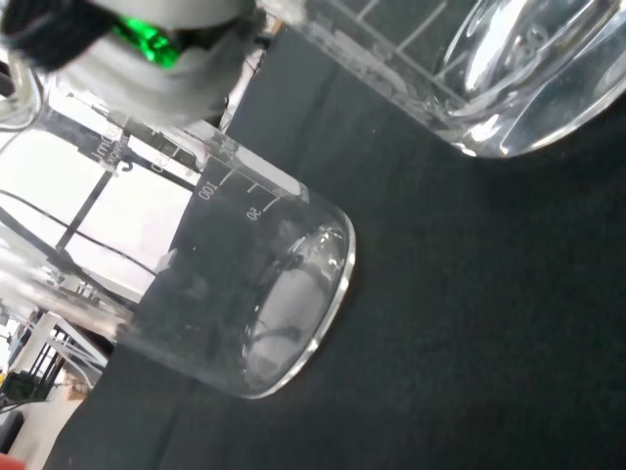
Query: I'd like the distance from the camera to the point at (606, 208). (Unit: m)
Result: 0.097 m
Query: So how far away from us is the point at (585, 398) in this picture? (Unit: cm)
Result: 8.2 cm
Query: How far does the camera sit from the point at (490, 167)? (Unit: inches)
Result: 5.2 in
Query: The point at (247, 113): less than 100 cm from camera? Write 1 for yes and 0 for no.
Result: 1
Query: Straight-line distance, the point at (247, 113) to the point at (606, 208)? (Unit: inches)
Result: 15.8 in
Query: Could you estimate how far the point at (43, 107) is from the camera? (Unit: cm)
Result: 13.2 cm
